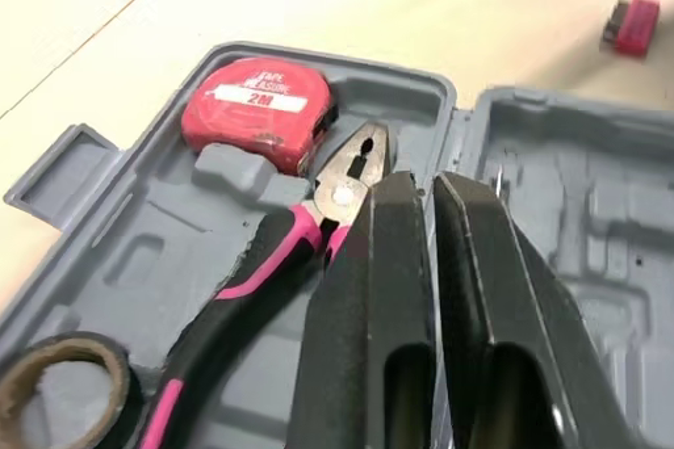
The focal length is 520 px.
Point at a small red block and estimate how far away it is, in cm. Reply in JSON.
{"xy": [632, 25], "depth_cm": 29.6}
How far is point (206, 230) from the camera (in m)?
0.205
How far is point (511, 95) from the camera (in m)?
0.217
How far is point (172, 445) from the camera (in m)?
0.139
